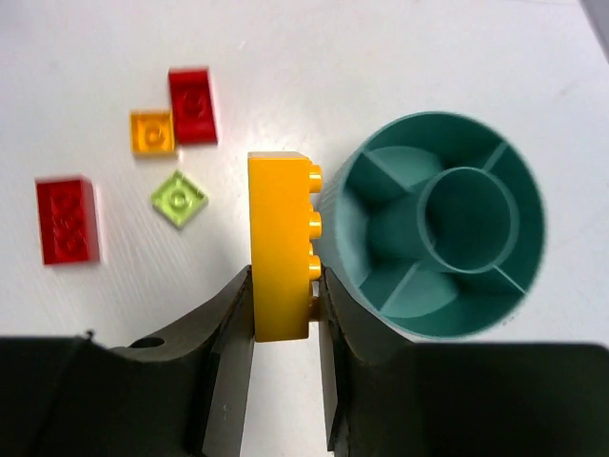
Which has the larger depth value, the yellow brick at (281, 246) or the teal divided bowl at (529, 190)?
The teal divided bowl.

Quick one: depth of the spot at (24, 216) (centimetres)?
28.6 centimetres.

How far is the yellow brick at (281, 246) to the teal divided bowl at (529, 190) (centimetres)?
20.6 centimetres.

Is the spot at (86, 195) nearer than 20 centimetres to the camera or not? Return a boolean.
False

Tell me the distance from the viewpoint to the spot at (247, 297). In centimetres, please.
11.8 centimetres.

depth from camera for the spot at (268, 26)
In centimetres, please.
32.7 centimetres.

